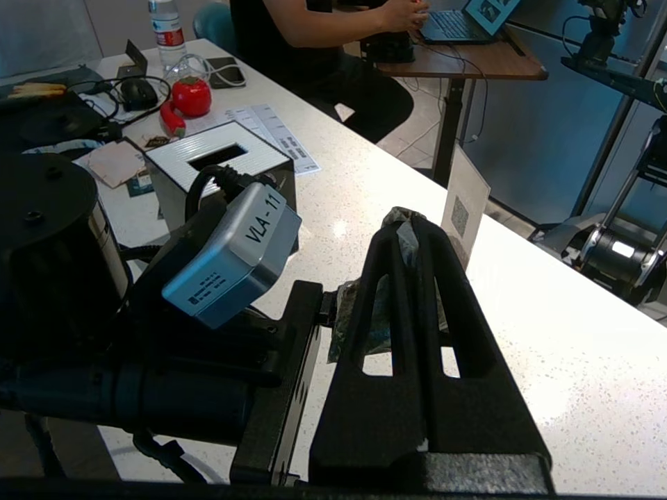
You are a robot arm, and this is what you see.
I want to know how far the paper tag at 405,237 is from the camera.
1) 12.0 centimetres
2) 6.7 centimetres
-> 1
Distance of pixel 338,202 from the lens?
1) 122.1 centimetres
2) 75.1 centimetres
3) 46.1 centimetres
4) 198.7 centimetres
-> 2
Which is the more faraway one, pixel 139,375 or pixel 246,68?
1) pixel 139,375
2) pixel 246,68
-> 2
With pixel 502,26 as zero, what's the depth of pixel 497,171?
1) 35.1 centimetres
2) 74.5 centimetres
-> 1
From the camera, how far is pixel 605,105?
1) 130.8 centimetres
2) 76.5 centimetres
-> 1
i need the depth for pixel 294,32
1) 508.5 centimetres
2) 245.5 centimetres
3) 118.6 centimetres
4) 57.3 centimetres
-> 3
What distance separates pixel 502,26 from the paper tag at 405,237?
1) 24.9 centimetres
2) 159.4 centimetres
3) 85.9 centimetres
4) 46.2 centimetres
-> 2
